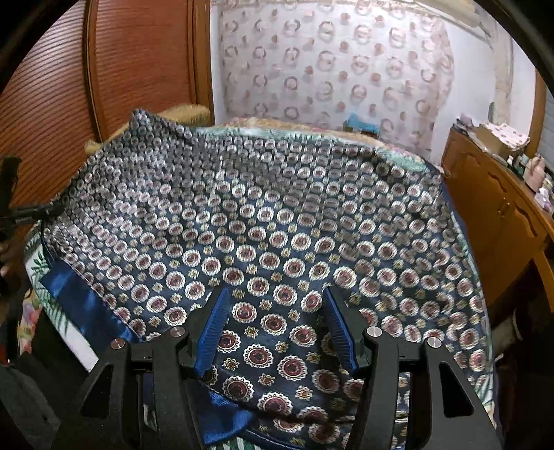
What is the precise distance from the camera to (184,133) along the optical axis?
0.333 metres

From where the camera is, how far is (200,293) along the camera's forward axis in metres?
0.149

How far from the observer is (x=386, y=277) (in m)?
0.160

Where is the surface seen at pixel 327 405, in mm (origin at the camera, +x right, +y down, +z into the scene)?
(28, 98, 93)

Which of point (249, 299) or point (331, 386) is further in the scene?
point (249, 299)

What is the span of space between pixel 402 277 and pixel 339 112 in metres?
2.036

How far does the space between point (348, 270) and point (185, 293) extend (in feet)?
0.419

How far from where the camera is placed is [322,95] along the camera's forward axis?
168.3 centimetres

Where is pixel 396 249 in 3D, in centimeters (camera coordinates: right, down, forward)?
(11.1, 1.3, 18.1)

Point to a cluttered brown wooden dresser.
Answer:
(501, 215)

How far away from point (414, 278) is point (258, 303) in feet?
0.432

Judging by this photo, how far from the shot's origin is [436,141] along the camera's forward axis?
1503 mm

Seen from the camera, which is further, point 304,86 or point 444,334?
point 304,86

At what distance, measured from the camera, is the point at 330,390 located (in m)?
0.100

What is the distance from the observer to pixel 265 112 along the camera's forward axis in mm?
1972

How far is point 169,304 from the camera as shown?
0.458 ft

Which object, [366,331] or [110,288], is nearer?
[366,331]

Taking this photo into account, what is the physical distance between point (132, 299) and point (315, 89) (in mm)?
2131
